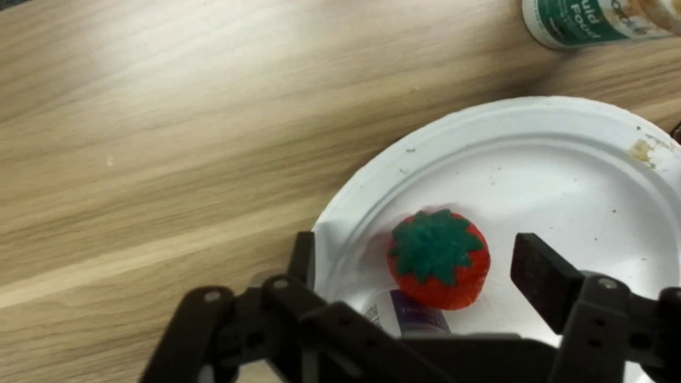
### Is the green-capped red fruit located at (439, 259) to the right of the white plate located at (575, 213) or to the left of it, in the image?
Left.

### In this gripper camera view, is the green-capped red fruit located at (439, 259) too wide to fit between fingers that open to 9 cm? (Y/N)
N.

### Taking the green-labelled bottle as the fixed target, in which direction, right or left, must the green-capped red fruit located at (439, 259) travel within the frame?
Right.

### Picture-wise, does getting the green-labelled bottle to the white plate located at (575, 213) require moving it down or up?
Down.

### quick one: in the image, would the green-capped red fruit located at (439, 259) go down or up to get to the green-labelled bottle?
Up.

